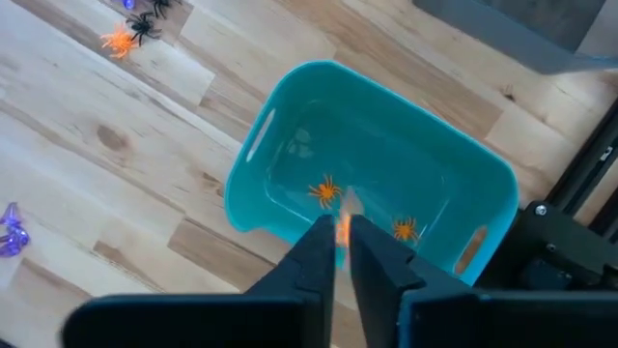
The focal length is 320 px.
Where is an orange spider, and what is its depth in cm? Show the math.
Location: (119, 42)
Edges: (111, 34), (126, 53)
Apparent span = sqrt((126 - 111)^2 + (53 - 34)^2) = 24 px
True span ≈ 2.3 cm
Distance = focal length * true span / apparent span = 320 * 2.3 / 24 = 30.7 cm
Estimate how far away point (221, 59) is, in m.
0.302
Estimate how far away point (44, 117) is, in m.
0.308
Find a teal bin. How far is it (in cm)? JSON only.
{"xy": [340, 130], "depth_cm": 30.6}
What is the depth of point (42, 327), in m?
0.333
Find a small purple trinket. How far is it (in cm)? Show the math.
Location: (15, 240)
Edges: (14, 203), (14, 255)
Apparent span = 255 - 203 = 52 px
True span ≈ 5.4 cm
Distance = focal length * true span / apparent span = 320 * 5.4 / 52 = 33.2 cm
